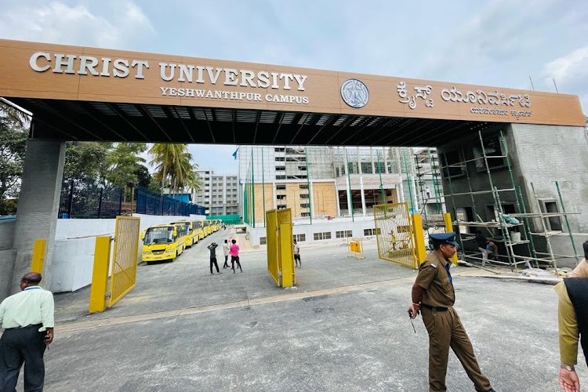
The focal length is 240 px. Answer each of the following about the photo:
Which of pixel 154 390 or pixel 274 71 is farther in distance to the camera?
pixel 274 71

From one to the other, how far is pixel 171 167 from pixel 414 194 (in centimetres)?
4383

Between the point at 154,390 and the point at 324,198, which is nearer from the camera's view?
the point at 154,390

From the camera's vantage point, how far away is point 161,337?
201 inches

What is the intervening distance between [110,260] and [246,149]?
42.7 meters

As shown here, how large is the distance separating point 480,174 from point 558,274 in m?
4.86

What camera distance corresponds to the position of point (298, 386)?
3291mm

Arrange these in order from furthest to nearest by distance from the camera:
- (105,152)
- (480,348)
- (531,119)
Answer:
(105,152)
(531,119)
(480,348)

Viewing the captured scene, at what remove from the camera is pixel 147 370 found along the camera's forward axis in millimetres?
3902

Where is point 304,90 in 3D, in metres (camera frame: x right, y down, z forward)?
(0.34, -3.42, 7.71)

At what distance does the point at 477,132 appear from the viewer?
10812 millimetres

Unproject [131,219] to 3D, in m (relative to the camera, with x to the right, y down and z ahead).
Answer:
(-5.91, 0.84, 8.64)

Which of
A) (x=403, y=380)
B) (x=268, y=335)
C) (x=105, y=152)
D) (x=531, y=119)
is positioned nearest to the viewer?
(x=403, y=380)

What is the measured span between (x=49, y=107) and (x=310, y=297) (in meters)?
9.31

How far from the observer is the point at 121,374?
3.83 meters

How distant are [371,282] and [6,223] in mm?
11685

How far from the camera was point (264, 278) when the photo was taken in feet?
32.4

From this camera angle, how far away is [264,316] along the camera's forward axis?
5.92 m

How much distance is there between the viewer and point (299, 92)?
7.67m

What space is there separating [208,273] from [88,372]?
25.6 feet

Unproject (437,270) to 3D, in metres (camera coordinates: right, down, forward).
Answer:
(1.76, 0.92, 2.93)

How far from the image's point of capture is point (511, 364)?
3521 mm

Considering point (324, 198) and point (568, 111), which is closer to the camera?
point (568, 111)
